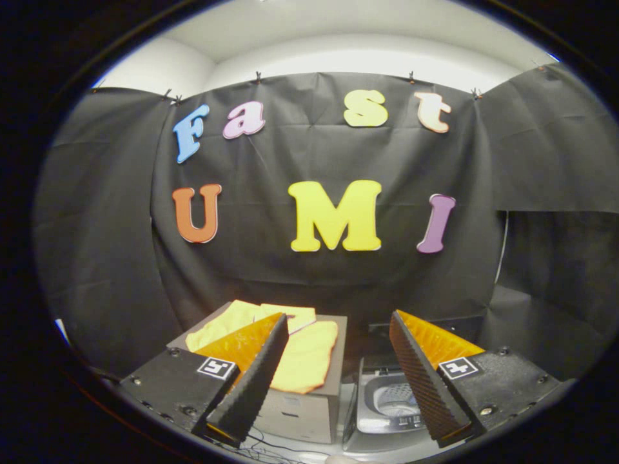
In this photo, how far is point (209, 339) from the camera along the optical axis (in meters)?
0.361

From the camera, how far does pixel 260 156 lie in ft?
2.685

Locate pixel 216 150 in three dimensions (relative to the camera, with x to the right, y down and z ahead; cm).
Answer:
(-46.6, -44.6, 86.2)

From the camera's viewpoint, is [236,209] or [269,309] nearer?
[269,309]

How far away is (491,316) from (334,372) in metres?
0.866

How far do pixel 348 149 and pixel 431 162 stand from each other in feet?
1.179

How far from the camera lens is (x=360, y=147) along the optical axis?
753mm

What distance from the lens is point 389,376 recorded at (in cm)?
44.4

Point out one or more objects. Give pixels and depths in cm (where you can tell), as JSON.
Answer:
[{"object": "grey box", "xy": [305, 412]}, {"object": "yellow cloth", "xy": [305, 354], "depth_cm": 34.1}, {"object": "small top-loading washing machine", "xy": [385, 403]}]

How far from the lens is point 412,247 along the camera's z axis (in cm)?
78.7

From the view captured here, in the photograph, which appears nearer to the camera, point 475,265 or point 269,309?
point 269,309

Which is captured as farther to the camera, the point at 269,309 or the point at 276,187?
the point at 276,187

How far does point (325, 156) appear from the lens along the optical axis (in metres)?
0.774

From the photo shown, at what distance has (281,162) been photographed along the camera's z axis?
80.5 cm

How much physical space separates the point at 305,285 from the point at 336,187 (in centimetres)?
48.0

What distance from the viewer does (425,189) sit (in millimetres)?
743

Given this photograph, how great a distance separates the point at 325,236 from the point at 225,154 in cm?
64.2

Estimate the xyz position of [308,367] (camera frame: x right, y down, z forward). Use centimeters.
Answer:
(-1.5, 28.4, 30.5)
